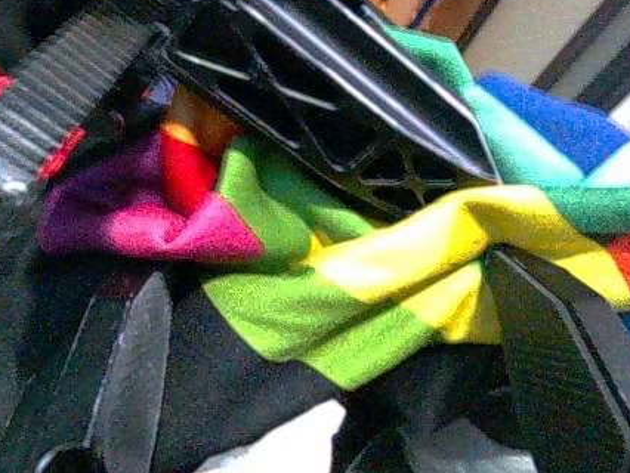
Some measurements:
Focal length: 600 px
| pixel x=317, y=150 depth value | 0.109 metres |
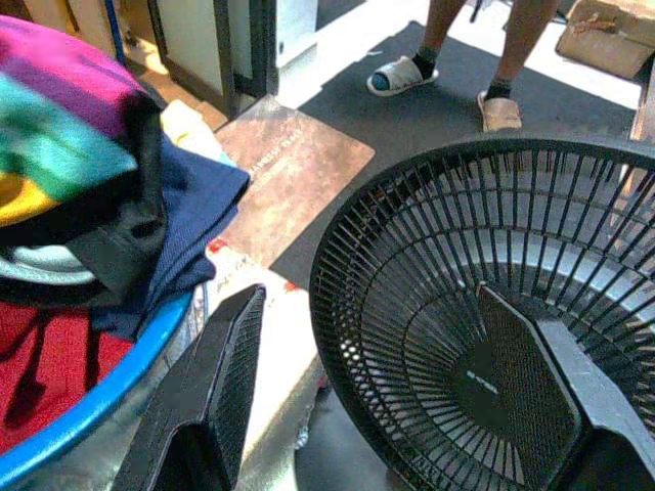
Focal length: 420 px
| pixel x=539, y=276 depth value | 0.209 metres |
